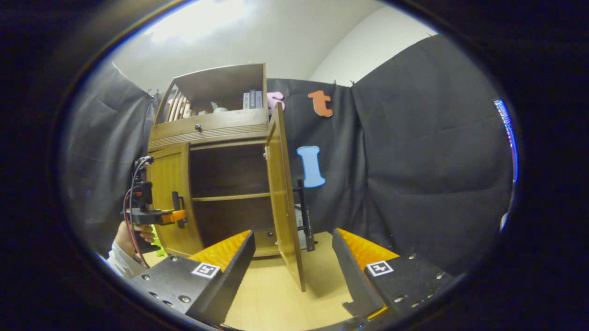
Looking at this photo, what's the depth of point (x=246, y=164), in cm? 84.2
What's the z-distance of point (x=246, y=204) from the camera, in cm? 83.6
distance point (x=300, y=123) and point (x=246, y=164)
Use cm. 50.6
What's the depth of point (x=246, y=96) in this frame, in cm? 79.8
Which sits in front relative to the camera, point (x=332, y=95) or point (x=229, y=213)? point (x=229, y=213)
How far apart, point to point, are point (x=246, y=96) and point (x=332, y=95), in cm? 76.4
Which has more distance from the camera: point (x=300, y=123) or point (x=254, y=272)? point (x=300, y=123)
